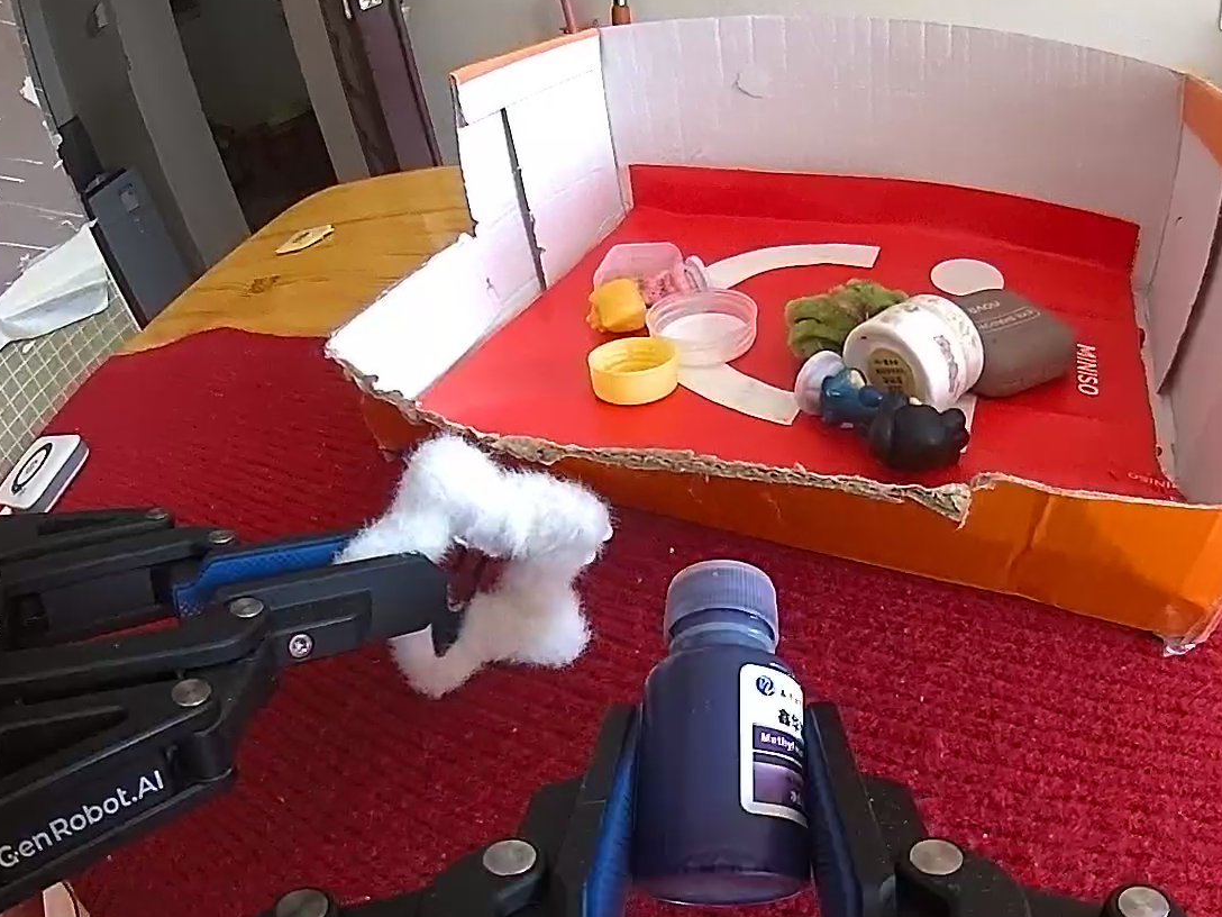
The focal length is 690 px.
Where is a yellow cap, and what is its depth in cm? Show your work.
Pixel: (630, 370)
Edges: (589, 379), (680, 364)
Span in pixels = sqrt((680 - 589)^2 + (379 - 364)^2) = 92 px
Real span ≈ 3.1 cm
Depth = focal length * real span / span in pixels = 690 * 3.1 / 92 = 23.2 cm
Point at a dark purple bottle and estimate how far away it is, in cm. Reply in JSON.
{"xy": [721, 764], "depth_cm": 9.7}
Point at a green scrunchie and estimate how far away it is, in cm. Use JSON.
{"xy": [829, 314], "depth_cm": 21.7}
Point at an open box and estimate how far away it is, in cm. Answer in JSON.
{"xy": [1059, 528], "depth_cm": 12.8}
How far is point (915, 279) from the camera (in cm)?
27.7
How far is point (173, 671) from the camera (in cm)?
8.9
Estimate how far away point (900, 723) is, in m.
0.153
